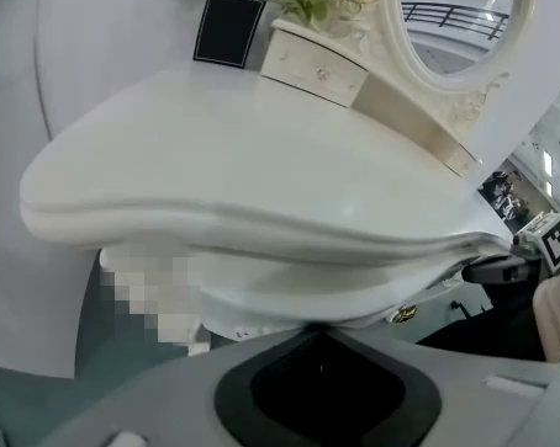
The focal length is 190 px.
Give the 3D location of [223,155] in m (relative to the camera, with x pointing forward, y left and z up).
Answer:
(0.101, 0.031, 0.037)

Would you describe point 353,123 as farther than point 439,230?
Yes

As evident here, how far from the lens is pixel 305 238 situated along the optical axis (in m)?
0.08

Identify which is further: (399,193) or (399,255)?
(399,193)

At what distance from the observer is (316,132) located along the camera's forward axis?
168mm

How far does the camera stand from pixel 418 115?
37.6cm

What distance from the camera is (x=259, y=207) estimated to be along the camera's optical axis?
0.08 meters

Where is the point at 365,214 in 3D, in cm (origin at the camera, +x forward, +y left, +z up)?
(10.0, -4.9, 0.6)

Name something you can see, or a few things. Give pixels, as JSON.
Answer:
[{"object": "brass knob", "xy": [405, 315]}, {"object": "drawer", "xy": [332, 293]}]

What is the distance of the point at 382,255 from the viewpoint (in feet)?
0.31

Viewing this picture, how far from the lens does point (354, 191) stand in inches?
4.53

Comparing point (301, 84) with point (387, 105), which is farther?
point (387, 105)

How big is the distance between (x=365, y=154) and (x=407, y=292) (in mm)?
141

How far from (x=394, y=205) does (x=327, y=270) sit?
71 millimetres

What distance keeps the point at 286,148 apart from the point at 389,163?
0.13 metres

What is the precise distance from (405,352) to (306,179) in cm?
10.3

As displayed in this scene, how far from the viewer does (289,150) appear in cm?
12.6

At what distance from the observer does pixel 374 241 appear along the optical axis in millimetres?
89
